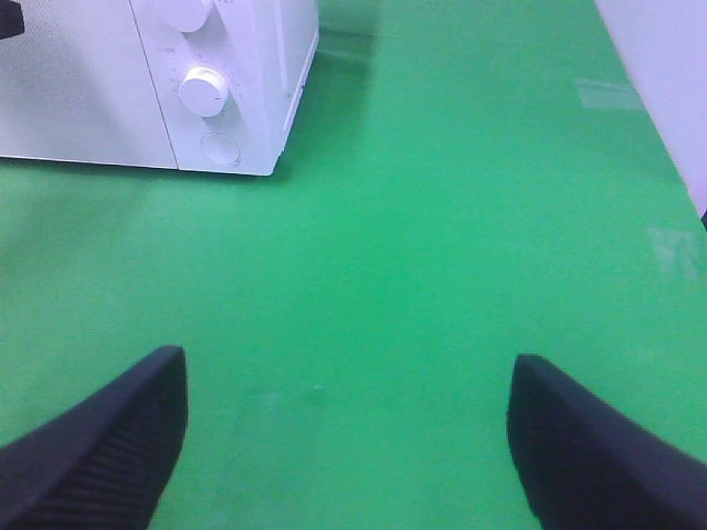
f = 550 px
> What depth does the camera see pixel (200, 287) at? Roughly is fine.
45cm or so.
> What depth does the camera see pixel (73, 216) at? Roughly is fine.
50cm or so.
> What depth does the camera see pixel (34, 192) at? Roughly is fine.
52cm or so.
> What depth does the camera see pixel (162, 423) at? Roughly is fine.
10cm or so.
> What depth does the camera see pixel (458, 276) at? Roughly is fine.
46cm or so.
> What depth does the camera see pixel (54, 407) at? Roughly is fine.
38cm or so.
